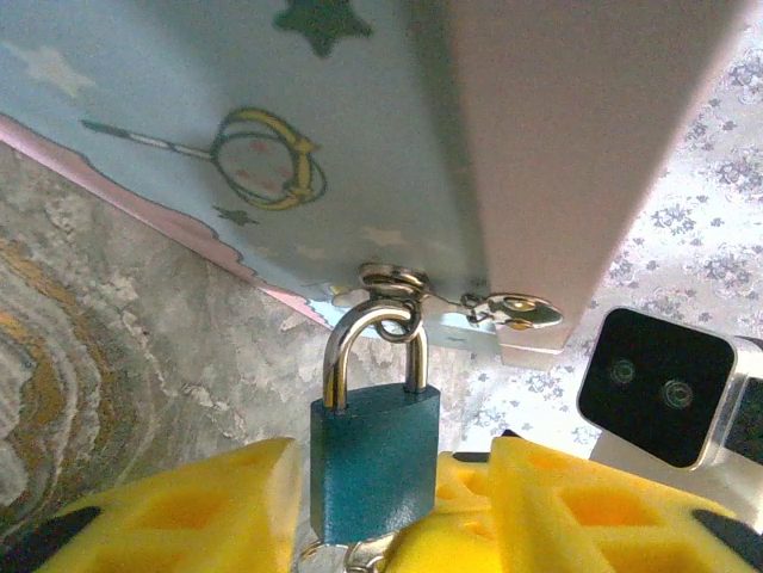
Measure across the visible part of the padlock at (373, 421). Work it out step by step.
Actual span ≈ 2.6 cm
Endpoints: (311, 420), (437, 424)
Apparent span = √((437 - 311)² + (424 - 420)²) = 126 px
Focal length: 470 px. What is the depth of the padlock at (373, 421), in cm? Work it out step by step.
Depth = focal length · actual span / apparent span = 470 · 2.6 / 126 = 9.7 cm
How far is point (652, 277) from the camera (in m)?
0.588
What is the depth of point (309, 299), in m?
0.122
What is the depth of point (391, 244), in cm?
7.3
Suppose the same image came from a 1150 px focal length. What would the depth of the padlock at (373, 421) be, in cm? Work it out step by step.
Depth = focal length · actual span / apparent span = 1150 · 2.6 / 126 = 23.7 cm
